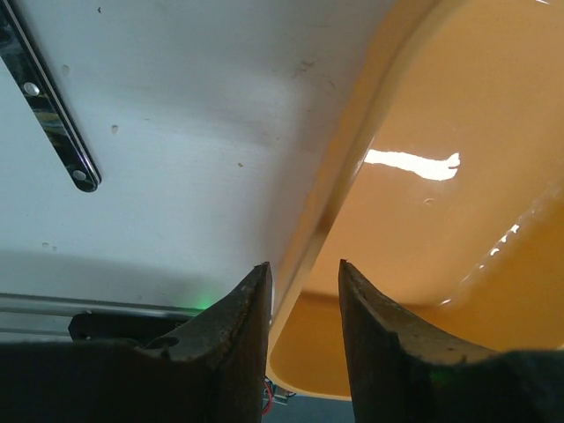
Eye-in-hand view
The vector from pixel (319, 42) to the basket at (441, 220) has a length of 5.2 inches.
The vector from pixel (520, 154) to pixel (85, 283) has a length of 11.5 inches.
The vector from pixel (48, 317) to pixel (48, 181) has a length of 5.6 inches.
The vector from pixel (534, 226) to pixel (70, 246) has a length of 11.6 inches.
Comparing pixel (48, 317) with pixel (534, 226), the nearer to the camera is pixel (534, 226).
